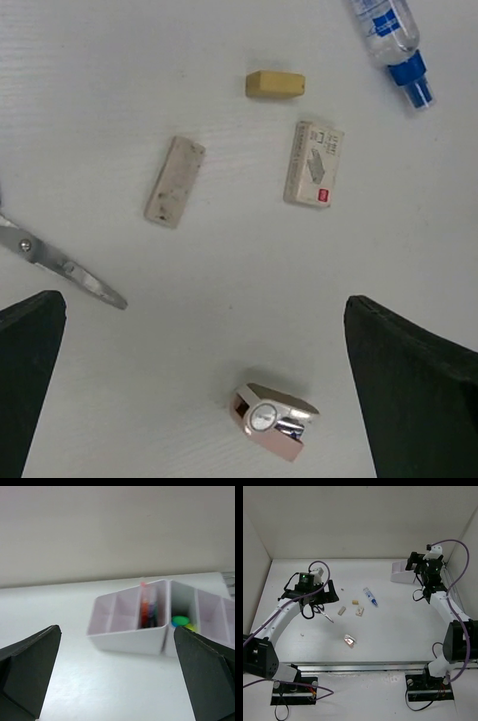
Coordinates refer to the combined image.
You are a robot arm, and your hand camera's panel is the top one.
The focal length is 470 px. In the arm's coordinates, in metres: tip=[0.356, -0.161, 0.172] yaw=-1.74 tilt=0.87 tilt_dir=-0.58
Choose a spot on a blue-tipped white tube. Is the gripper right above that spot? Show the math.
Blue-tipped white tube: at (384, 11)
Spot straight below the gripper: (107, 253)
Offset right in the image: about 0.174 m
Offset up in the image: about 0.155 m
Image right, in the arm's axes = (cos(yaw), sin(yaw)) = (cos(-1.74), sin(-1.74)) = (-0.168, -0.986)
Image up, in the arm's axes = (-sin(yaw), cos(yaw)) = (0.986, -0.168)
Move = offset right * image right + offset up * image up = 0.174 * (-0.168, -0.986) + 0.155 * (0.986, -0.168) = (0.124, -0.198) m
Target = tip + move = (0.356, -0.161) + (0.124, -0.198) = (0.480, -0.359) m
Length of the move = sqrt(0.124^2 + (-0.198)^2) = 0.234 m
Lined up (within 0.02 m)? 0.234 >= 0.02, so no
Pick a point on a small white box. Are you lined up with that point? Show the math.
Small white box: at (315, 164)
Spot straight below the gripper: (107, 253)
Offset right in the image: about 0.135 m
Offset up in the image: about 0.055 m
Image right, in the arm's axes = (cos(yaw), sin(yaw)) = (cos(-1.74), sin(-1.74)) = (-0.168, -0.986)
Image up, in the arm's axes = (-sin(yaw), cos(yaw)) = (0.986, -0.168)
Move = offset right * image right + offset up * image up = 0.135 * (-0.168, -0.986) + 0.055 * (0.986, -0.168) = (0.032, -0.142) m
Target = tip + move = (0.356, -0.161) + (0.032, -0.142) = (0.388, -0.303) m
Length of the move = sqrt(0.032^2 + (-0.142)^2) = 0.146 m
Lined up (within 0.02 m)? 0.146 >= 0.02, so no
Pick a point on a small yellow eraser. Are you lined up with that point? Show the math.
Small yellow eraser: at (274, 83)
Spot straight below the gripper: (107, 253)
Offset right in the image: about 0.098 m
Offset up in the image: about 0.103 m
Image right, in the arm's axes = (cos(yaw), sin(yaw)) = (cos(-1.74), sin(-1.74)) = (-0.168, -0.986)
Image up, in the arm's axes = (-sin(yaw), cos(yaw)) = (0.986, -0.168)
Move = offset right * image right + offset up * image up = 0.098 * (-0.168, -0.986) + 0.103 * (0.986, -0.168) = (0.085, -0.114) m
Target = tip + move = (0.356, -0.161) + (0.085, -0.114) = (0.441, -0.275) m
Length of the move = sqrt(0.085^2 + (-0.114)^2) = 0.142 m
Lined up (within 0.02 m)? 0.142 >= 0.02, so no
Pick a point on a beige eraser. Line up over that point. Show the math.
Beige eraser: at (174, 182)
Spot straight below the gripper: (107, 253)
Offset right in the image: about 0.038 m
Offset up in the image: about 0.043 m
Image right, in the arm's axes = (cos(yaw), sin(yaw)) = (cos(-1.74), sin(-1.74)) = (-0.168, -0.986)
Image up, in the arm's axes = (-sin(yaw), cos(yaw)) = (0.986, -0.168)
Move = offset right * image right + offset up * image up = 0.038 * (-0.168, -0.986) + 0.043 * (0.986, -0.168) = (0.036, -0.045) m
Target = tip + move = (0.356, -0.161) + (0.036, -0.045) = (0.392, -0.206) m
Length of the move = sqrt(0.036^2 + (-0.045)^2) = 0.058 m
Already lined up (within 0.02 m)? 0.058 >= 0.02, so no
